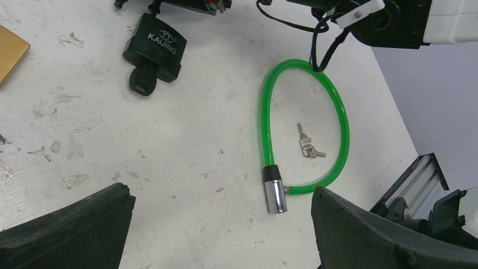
The width across the black padlock at pixel (156, 45) works out to 5.6 cm.
